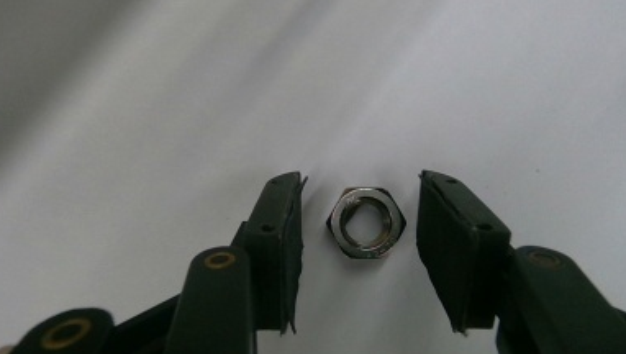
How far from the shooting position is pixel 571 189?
0.11 metres

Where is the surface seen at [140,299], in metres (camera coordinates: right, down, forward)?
(-0.055, 0.039, 0.115)

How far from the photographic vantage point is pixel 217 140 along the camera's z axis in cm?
12.0

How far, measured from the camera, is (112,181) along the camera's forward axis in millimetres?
120

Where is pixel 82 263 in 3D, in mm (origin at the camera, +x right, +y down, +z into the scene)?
(-75, 28, 117)

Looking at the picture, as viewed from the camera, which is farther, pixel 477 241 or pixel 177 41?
pixel 177 41

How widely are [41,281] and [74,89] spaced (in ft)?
0.21

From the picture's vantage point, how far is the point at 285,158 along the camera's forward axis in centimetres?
11.8

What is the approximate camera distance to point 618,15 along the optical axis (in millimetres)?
119

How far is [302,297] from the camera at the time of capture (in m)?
0.11

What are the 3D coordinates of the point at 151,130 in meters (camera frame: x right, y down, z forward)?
(-0.054, -0.016, 0.121)

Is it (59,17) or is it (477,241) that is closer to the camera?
(477,241)

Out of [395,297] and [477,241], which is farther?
[395,297]

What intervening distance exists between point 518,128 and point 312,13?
80mm

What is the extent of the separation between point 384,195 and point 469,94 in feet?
0.16

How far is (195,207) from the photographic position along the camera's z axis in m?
0.12

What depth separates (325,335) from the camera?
11.2 centimetres

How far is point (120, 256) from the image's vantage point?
0.12 meters

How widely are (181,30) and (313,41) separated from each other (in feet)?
0.15

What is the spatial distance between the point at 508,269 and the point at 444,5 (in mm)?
96

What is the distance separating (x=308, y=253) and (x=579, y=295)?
0.07 metres
